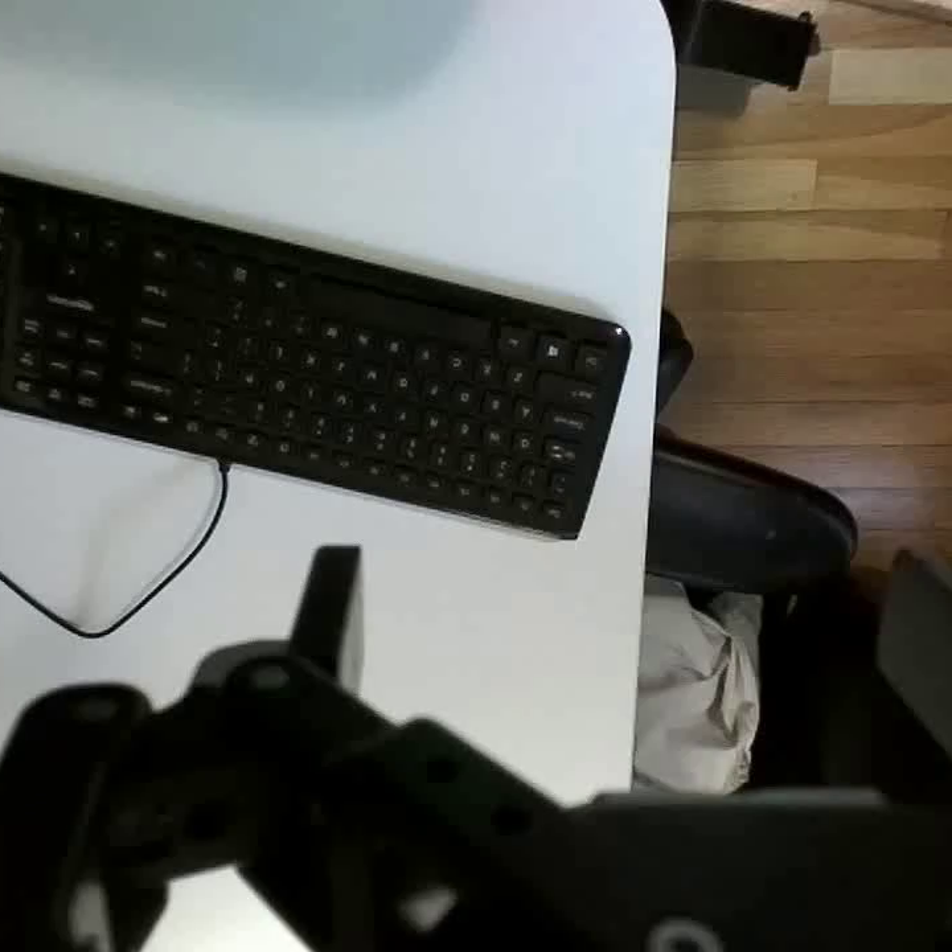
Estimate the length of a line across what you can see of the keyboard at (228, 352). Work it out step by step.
True size ≈ 13.6 cm
Opposite edges: (204, 454), (257, 236)
Apparent size = √((257 − 204)² + (454 − 236)²) = 224 px
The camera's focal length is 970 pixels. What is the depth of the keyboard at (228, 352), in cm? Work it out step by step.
Distance from the camera = focal length × true size / apparent size = 970 × 13.6 / 224 = 58.9 cm
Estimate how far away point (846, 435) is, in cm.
132.1
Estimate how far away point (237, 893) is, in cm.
72.4
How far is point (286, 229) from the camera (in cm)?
57.6
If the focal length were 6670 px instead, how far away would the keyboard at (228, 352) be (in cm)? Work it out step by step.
Distance from the camera = focal length × true size / apparent size = 6670 × 13.6 / 224 = 405.0 cm
